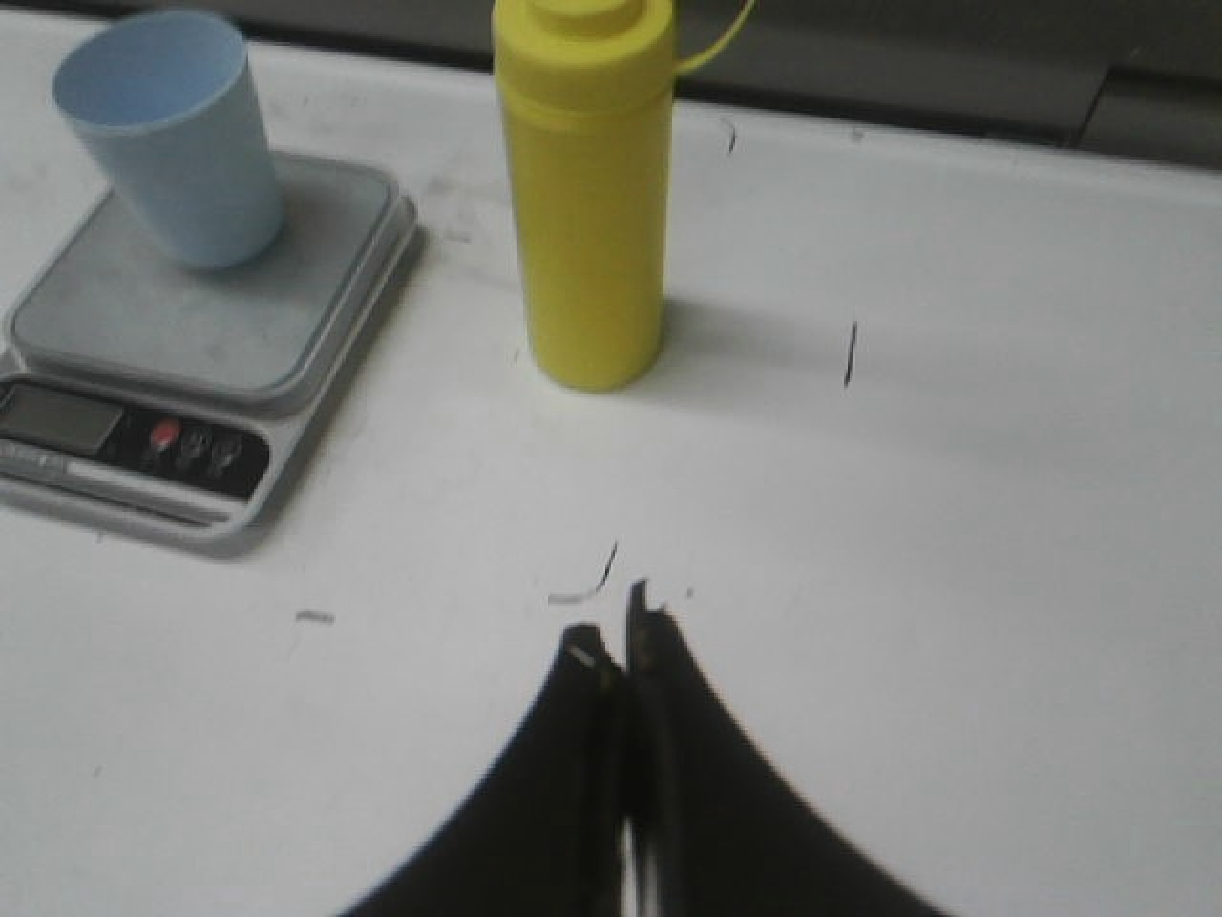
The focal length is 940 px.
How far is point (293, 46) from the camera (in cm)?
59.5
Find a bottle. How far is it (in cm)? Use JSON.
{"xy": [587, 67], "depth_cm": 30.3}
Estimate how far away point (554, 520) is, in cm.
39.7
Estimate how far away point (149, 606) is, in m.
0.375
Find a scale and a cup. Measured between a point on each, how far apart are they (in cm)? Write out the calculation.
Scale: pixel (167, 386), depth ≈ 39.9 cm
Cup: pixel (155, 94), depth ≈ 40.7 cm
Offset in the image plane ≈ 12.6 cm
Depth offset = 40.7 − 39.9 = 0.8 cm
Distance = √(offset in the image plane² + depth offset²) = √(12.6² + 0.8²) = 12.6 cm
